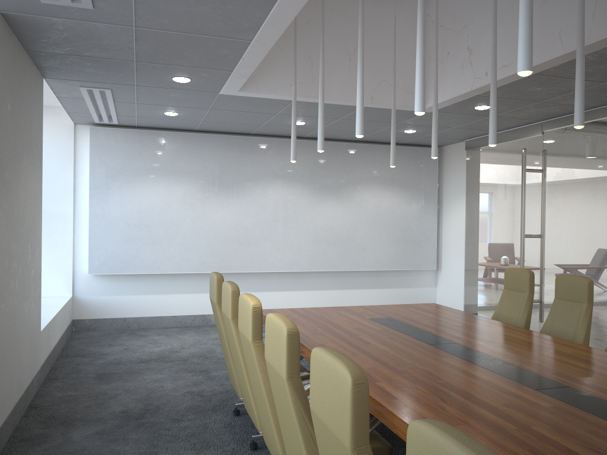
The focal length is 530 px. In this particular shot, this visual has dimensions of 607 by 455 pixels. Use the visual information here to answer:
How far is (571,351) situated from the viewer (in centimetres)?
421

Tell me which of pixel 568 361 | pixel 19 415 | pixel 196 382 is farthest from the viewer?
pixel 196 382

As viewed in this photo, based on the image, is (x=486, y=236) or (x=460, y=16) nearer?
(x=460, y=16)

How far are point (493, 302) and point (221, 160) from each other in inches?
213

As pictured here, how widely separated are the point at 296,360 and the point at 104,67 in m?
4.33

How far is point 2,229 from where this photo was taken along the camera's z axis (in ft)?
14.0

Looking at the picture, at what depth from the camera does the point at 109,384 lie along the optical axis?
603cm

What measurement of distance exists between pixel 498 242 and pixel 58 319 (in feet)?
23.2

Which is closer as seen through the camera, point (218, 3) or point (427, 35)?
point (218, 3)

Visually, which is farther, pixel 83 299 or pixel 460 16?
pixel 83 299

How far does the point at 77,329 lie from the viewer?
8.90 meters

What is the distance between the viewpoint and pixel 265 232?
9.65m

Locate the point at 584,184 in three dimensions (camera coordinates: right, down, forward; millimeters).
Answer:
(3909, -598, 7320)

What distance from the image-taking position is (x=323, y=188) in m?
9.97

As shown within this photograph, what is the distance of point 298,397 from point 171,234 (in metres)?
7.04

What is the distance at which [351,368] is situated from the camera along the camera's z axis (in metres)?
1.80

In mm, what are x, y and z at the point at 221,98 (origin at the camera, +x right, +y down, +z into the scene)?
(-1074, -1687, 6879)

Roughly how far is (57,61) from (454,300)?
8.03 metres

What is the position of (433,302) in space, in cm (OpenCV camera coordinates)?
(271, 156, 1095)

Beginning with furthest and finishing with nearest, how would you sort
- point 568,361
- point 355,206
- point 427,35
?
point 355,206
point 427,35
point 568,361

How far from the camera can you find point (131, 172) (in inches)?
352

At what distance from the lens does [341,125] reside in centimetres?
863

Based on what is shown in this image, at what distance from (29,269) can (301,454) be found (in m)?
3.97
